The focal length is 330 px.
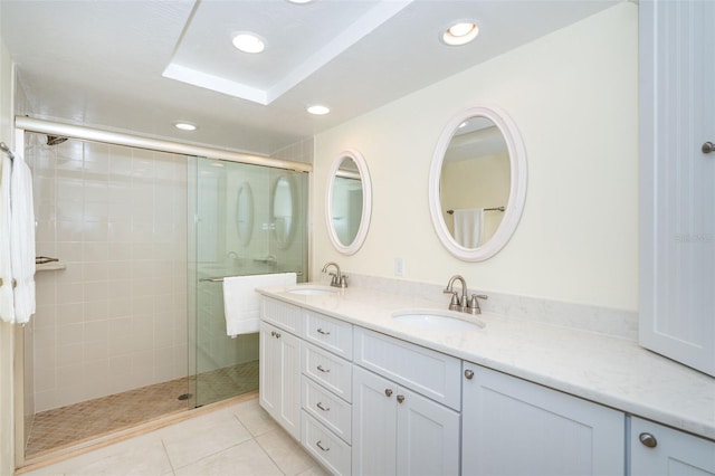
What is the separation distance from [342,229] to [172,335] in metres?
1.87

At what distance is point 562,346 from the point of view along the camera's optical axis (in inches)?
44.8

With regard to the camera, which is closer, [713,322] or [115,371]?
[713,322]

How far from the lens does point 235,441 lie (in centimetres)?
204

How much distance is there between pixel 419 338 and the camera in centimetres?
123

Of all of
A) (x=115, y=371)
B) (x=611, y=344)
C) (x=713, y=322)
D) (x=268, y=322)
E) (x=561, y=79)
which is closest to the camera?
(x=713, y=322)

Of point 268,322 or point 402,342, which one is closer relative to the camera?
point 402,342

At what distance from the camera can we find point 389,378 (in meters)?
1.38

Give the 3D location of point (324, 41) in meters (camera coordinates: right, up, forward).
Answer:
(-0.16, 0.96, 1.63)

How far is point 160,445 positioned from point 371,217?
191 cm

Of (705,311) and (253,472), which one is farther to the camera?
(253,472)

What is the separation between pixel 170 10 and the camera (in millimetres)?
1304

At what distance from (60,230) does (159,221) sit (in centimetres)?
66

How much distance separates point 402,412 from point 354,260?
1.25 meters

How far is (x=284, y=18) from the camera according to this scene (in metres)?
1.45

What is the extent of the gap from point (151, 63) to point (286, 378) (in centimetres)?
186

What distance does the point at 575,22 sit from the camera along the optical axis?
1.34m

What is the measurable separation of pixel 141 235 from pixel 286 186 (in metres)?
1.34

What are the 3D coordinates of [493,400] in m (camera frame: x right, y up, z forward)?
(0.42, -0.51, 1.04)

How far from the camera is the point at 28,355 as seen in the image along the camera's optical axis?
93.0 inches

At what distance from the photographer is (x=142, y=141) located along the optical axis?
2.07 meters

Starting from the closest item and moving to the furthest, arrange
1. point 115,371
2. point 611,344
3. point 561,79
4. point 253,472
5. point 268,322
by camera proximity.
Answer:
point 611,344, point 561,79, point 253,472, point 268,322, point 115,371

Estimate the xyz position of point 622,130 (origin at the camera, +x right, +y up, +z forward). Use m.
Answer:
(0.98, 0.40, 1.23)
